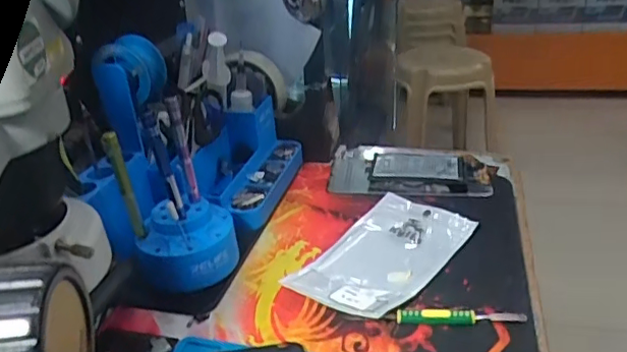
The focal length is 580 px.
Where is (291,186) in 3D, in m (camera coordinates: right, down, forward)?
(-0.022, 0.011, 0.585)

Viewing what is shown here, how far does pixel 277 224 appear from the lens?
518mm

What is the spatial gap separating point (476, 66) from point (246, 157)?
1.667m

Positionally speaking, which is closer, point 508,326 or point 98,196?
point 508,326

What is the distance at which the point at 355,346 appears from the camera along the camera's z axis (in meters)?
0.386

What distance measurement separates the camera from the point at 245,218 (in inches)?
19.56

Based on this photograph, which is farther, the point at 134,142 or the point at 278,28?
the point at 278,28

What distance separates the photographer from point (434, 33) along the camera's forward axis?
2350 millimetres

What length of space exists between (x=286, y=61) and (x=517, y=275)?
1.300 ft

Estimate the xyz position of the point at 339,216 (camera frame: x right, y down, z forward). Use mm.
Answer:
(23, 36, 529)

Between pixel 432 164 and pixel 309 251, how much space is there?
17.6cm

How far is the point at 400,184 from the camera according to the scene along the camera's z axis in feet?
1.862

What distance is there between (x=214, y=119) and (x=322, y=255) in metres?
0.173

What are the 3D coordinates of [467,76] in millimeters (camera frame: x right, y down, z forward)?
(549, -354, 2082)

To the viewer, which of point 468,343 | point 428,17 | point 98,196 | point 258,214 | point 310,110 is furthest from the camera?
point 428,17

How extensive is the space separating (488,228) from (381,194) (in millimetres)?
107

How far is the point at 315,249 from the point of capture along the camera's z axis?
48.3 centimetres

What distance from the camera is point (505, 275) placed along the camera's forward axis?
447 millimetres

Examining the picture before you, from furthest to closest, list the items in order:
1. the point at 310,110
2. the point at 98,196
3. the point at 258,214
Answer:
the point at 310,110 > the point at 258,214 > the point at 98,196

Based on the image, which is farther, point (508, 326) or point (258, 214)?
point (258, 214)

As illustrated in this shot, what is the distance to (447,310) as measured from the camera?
0.399 m

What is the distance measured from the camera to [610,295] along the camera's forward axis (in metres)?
1.296

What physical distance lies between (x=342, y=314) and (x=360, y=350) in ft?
0.098
